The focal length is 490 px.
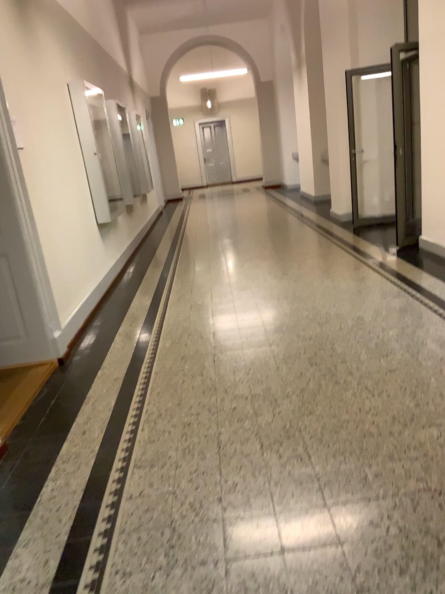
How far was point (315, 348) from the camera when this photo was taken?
331 cm

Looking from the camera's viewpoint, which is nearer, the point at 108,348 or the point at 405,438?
the point at 405,438

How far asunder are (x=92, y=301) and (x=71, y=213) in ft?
2.82

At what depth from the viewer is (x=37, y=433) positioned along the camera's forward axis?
267 centimetres

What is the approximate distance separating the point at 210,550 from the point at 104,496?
0.59 metres

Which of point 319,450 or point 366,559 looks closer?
point 366,559

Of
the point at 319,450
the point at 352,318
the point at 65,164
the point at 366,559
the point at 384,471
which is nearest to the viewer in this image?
the point at 366,559

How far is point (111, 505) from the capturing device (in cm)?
205

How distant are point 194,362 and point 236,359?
29 cm

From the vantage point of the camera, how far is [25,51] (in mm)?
3988

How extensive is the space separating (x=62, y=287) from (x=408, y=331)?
276 cm

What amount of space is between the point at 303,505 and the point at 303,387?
958 mm

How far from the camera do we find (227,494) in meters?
2.02

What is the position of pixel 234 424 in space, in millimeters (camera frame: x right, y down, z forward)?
(55, 660, 2527)

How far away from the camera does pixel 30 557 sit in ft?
6.04

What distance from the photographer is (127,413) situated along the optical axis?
2.79 m

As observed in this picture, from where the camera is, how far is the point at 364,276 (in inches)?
185

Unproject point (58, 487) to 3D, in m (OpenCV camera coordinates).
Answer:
(-0.74, 0.86, 2.21)

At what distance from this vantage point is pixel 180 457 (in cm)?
231

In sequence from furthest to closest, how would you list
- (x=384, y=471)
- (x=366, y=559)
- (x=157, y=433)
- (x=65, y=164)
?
(x=65, y=164) → (x=157, y=433) → (x=384, y=471) → (x=366, y=559)

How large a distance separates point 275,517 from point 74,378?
6.28ft

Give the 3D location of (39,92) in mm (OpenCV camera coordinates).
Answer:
(-1558, -1713, 4191)

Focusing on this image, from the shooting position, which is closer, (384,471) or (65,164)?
(384,471)
